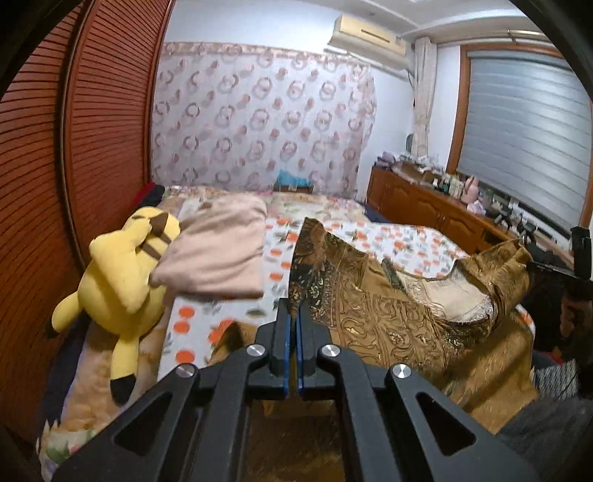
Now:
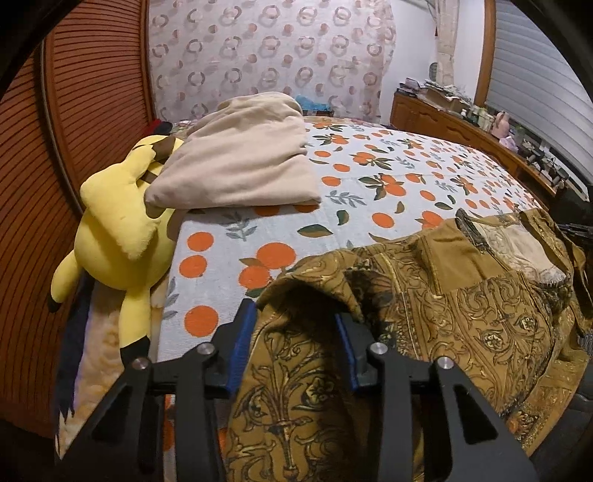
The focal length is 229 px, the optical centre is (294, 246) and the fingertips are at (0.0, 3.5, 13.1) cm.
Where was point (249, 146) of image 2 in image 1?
[221, 249]
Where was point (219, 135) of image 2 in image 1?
[202, 236]
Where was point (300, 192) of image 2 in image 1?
[250, 287]
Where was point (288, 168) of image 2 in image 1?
[245, 268]
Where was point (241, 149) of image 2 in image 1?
[216, 251]
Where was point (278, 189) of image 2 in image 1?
[236, 284]
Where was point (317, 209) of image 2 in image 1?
[260, 298]
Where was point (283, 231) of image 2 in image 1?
[236, 312]
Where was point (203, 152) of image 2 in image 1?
[191, 251]
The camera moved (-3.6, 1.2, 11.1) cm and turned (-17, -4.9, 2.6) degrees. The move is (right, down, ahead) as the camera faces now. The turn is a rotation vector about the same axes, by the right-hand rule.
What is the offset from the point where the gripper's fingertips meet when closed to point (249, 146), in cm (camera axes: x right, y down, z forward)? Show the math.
Same point in image 1: (221, 249)
Lens distortion: too large to triangulate
Estimated depth ≈ 20.5 cm
Right of the camera ≈ -4.4 cm
Down from the camera ≈ -9.7 cm
From the fingertips = (right, down, depth) - fingertips = (-4.4, -9.7, 20.5) - (0.0, 3.5, 13.1) = (-4.4, -13.2, 7.4) cm
Would the fingertips close on that exact spot? no
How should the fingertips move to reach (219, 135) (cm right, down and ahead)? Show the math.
Same point in image 1: (202, 236)
Lens distortion: too large to triangulate
Estimated depth ≈ 21.4 cm
Right of the camera ≈ -7.9 cm
Down from the camera ≈ -11.8 cm
From the fingertips = (right, down, depth) - fingertips = (-7.9, -11.8, 21.4) - (0.0, 3.5, 13.1) = (-7.9, -15.3, 8.3) cm
Would the fingertips close on that exact spot? no
